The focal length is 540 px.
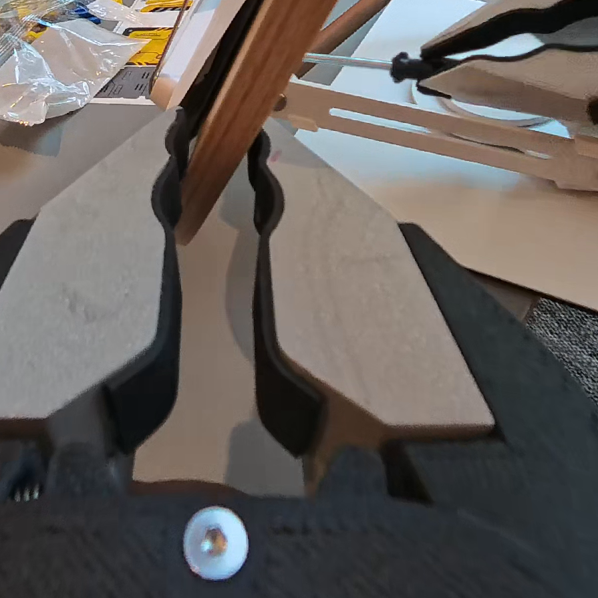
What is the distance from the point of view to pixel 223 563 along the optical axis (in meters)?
0.059

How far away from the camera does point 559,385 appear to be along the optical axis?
0.078m

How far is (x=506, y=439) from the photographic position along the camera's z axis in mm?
72

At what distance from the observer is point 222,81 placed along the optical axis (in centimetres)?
11.4

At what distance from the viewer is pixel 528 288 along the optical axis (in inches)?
8.63

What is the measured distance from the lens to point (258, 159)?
123 mm

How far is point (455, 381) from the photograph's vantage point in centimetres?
7.7

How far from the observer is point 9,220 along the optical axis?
249 mm
